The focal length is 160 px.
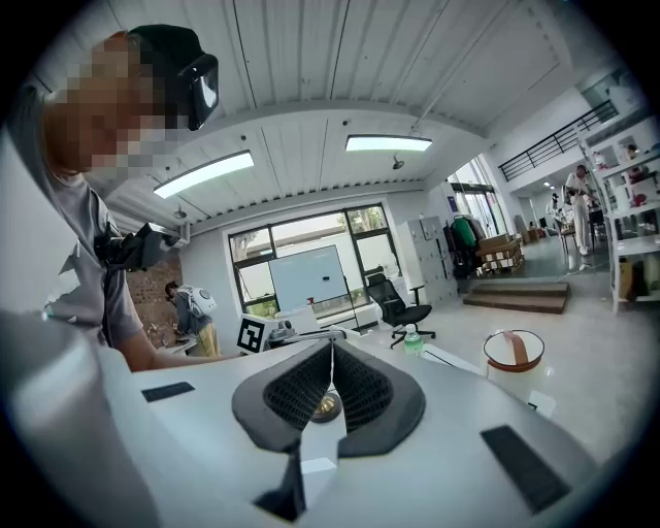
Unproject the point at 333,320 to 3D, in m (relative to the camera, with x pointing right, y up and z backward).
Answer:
(0.047, -1.045, -2.782)

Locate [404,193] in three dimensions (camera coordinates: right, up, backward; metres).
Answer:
(1.768, 1.684, -3.375)

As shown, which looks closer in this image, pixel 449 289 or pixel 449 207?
pixel 449 289

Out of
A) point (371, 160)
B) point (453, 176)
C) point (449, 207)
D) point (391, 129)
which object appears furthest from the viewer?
point (453, 176)

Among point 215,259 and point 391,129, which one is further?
point 215,259

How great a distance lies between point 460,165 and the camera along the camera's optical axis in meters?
2.260

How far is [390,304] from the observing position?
74.56 inches

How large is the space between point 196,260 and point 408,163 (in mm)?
4630

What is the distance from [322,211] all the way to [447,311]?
10.352ft

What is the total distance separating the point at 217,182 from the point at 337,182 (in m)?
2.051

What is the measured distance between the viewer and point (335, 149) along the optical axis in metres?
1.898

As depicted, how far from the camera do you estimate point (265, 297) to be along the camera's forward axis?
3.025 meters

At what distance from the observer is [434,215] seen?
341.8 centimetres

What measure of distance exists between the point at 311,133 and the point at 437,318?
10.826ft

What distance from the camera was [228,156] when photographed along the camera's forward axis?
117.2cm

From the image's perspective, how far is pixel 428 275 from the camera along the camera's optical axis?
2707 mm

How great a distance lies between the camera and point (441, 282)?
2730 millimetres

